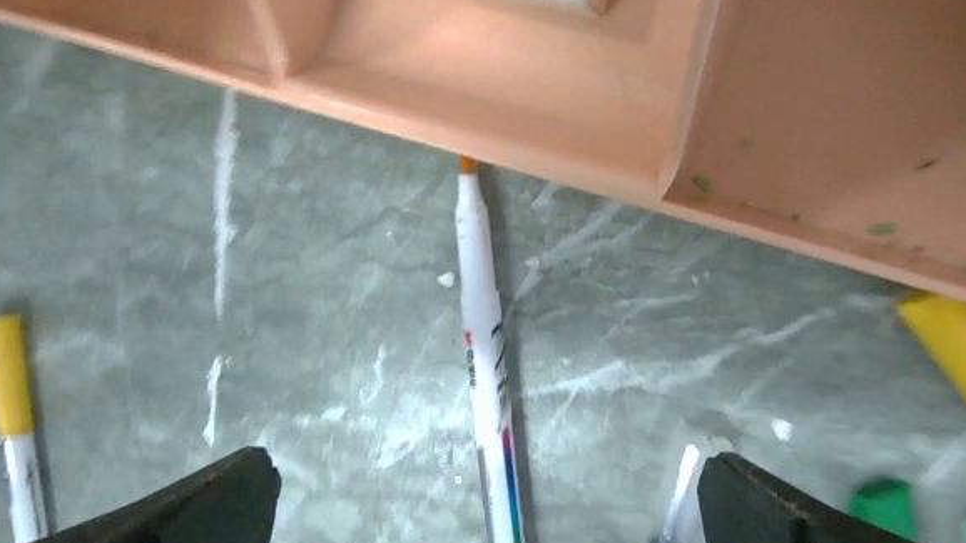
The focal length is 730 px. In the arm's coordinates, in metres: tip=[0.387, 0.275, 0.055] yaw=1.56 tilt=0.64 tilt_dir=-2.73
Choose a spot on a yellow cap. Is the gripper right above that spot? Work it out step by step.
Yellow cap: pixel (963, 338)
Where the gripper would land: (549, 397)
Error right in the image ≈ 0.092 m
Error up in the image ≈ 0.025 m
Image right, in the arm's axes = (cos(yaw), sin(yaw)) = (cos(1.56), sin(1.56)) = (0.011, 1.000)
Image up, in the arm's axes = (-sin(yaw), cos(yaw)) = (-1.000, 0.011)
Move = error right * image right + error up * image up = 0.092 * (0.011, 1.000) + 0.025 * (-1.000, 0.011) = (-0.024, 0.092) m
Goal = tip + move = (0.387, 0.275) + (-0.024, 0.092) = (0.363, 0.367) m
Length of the move = sqrt((-0.024)^2 + 0.092^2) = 0.095 m
Lined up (within 0.02 m)? 0.095 >= 0.02, so no
